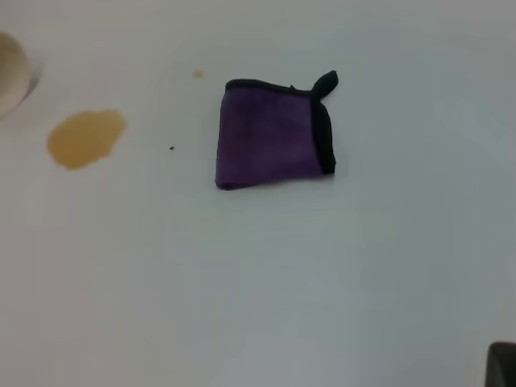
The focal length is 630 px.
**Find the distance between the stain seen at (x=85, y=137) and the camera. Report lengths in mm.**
The camera sees the stain seen at (x=85, y=137) at a depth of 590 millimetres.

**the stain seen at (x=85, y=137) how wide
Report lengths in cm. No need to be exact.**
To fit around the stain seen at (x=85, y=137), the fingers should spread 8 centimetres.

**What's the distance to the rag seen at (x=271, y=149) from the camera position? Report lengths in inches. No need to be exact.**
The z-distance from the camera to the rag seen at (x=271, y=149) is 22 inches.

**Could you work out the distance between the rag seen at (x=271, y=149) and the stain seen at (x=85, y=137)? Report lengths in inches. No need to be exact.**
A string stretched from the rag seen at (x=271, y=149) to the stain seen at (x=85, y=137) would measure 7 inches.

